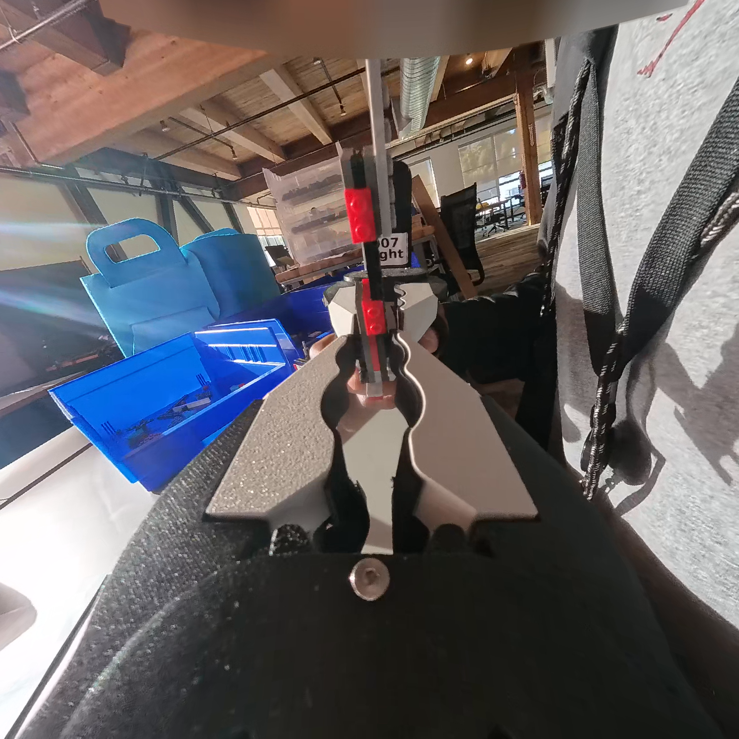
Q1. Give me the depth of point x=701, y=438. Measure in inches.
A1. It's about 4.9 in away.

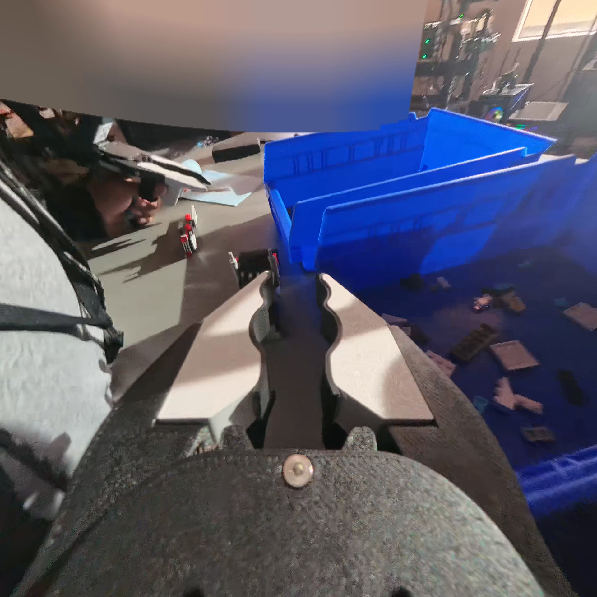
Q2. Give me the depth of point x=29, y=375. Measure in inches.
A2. It's about 5.2 in away.

